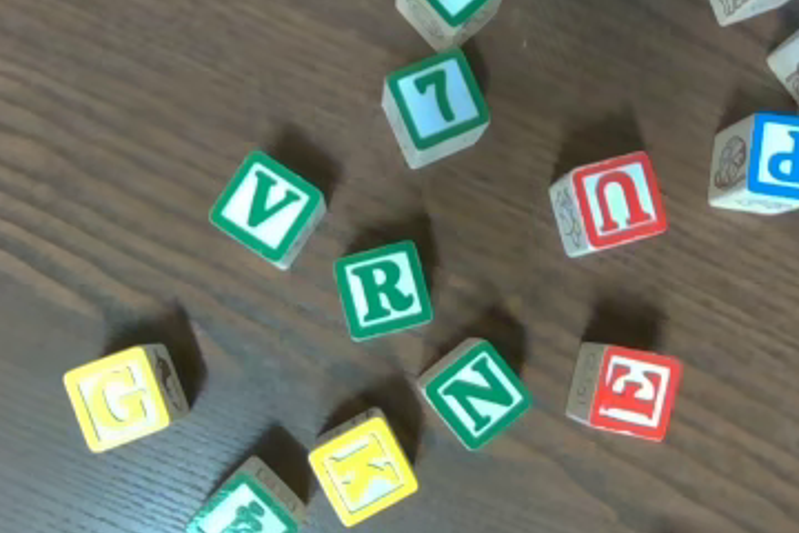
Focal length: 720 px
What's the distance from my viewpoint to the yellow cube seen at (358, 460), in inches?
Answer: 10.0 in
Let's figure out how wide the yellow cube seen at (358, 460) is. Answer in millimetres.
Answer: 31 mm
